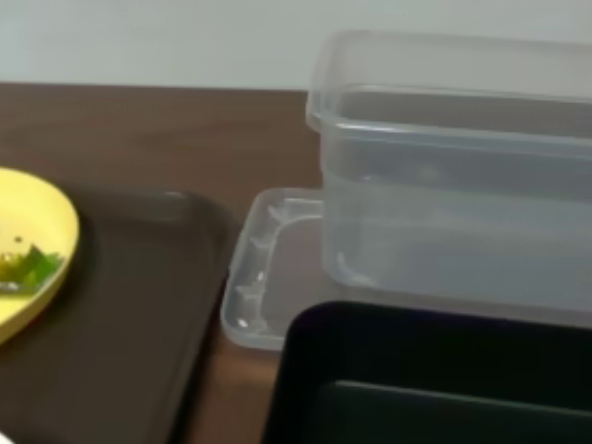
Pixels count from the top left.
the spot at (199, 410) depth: 31 centimetres
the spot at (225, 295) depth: 37 centimetres
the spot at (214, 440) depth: 30 centimetres
